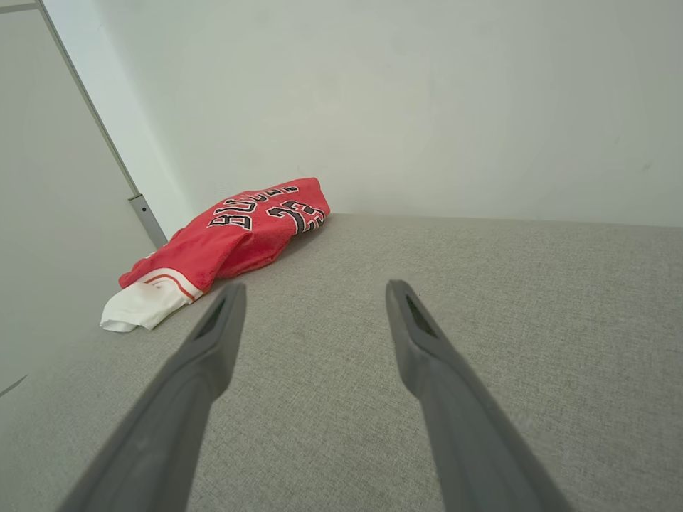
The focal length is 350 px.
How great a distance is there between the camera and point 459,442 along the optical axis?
0.063m

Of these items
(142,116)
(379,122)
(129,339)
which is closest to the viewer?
(129,339)

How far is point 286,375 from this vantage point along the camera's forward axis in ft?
0.799

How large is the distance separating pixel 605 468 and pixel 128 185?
1.190 meters

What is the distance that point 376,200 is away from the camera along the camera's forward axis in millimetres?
709

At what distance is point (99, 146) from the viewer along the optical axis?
0.953m

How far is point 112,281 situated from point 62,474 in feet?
2.960

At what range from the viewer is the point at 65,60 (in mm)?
873

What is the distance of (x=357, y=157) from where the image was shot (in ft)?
2.253

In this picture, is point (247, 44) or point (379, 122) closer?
point (379, 122)

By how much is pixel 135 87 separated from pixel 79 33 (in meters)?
0.168

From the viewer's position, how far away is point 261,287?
0.369m

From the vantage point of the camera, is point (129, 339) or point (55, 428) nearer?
point (55, 428)

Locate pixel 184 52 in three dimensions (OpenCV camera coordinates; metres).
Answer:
(-0.363, -0.471, 0.821)

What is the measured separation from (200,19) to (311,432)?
85.8 cm

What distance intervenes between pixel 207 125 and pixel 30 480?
84.1 centimetres

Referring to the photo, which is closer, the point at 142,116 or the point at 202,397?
the point at 202,397

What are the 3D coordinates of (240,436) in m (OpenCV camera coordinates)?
(-0.065, 0.116, 0.212)

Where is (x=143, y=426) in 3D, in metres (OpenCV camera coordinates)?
(-0.036, 0.031, 0.059)

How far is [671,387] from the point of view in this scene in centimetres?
16.2

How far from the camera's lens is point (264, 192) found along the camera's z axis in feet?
1.646

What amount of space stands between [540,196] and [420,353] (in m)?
0.534

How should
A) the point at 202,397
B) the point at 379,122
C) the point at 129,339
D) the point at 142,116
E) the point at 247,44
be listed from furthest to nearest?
the point at 142,116 > the point at 247,44 > the point at 379,122 > the point at 129,339 > the point at 202,397
